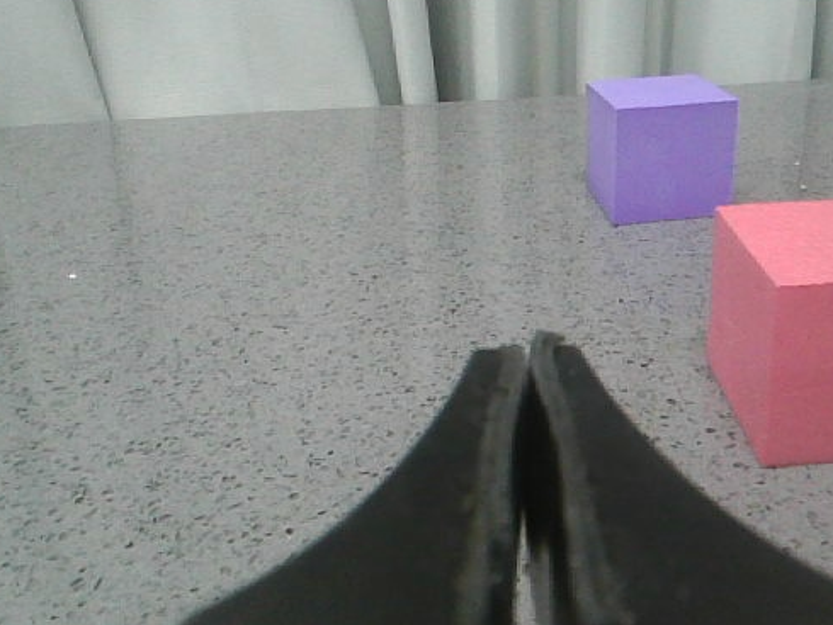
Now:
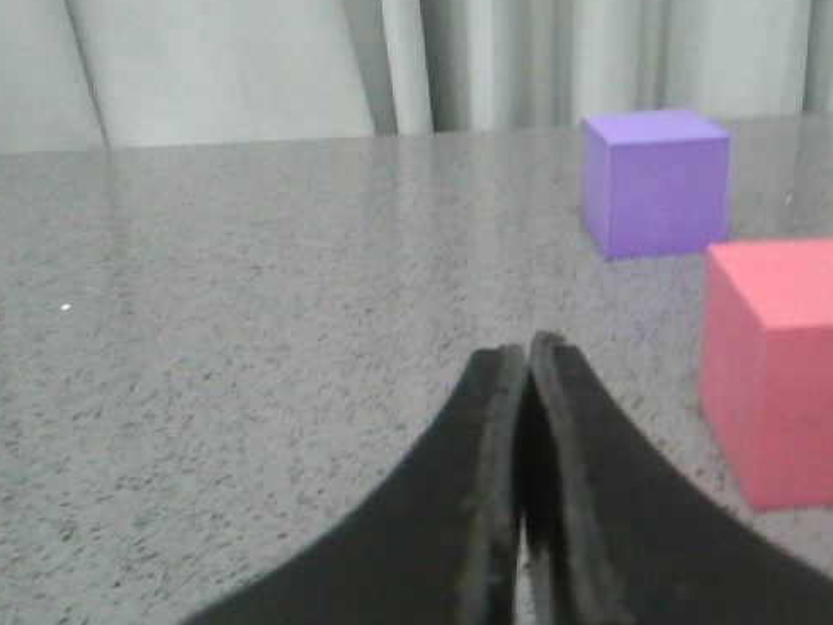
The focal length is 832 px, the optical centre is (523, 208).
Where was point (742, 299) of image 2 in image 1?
[752, 257]
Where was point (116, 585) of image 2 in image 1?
[129, 545]
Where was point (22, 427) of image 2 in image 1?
[32, 393]
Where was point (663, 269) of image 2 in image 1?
[671, 233]
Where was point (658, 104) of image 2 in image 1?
[664, 71]
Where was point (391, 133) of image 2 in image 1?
[396, 103]
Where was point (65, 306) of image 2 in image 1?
[71, 275]
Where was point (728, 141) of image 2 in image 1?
[735, 105]
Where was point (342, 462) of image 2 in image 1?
[352, 424]
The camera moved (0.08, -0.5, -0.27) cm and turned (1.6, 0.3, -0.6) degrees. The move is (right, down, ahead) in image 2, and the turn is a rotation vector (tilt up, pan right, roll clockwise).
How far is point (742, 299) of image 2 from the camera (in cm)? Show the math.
Match in image 1: (752, 257)
Lens distortion: small
Corrected for the turn = (752, 257) rotated by (-1.6, -0.3, 0.6) degrees = (747, 283)
Parallax in y = 283 - 299 = -16 px
Pixels from centre = 283 - 208 = 75 px
Depth = (focal length · move down - pixels from centre · move ahead) / parallax = (832 · (-0.5) - 75 · (-0.27)) / (-16) = (-416 - (-20.25)) / (-16) = -395.75 / (-16) = 24.7 cm
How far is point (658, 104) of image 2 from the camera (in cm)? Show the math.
Match in image 1: (664, 71)
Lens distortion: small
Corrected for the turn = (664, 71) rotated by (-1.6, -0.3, 0.6) degrees = (660, 96)
Parallax in y = 96 - 104 = -8 px, too small to triangulate
Estimated depth ≈ 71.4 cm
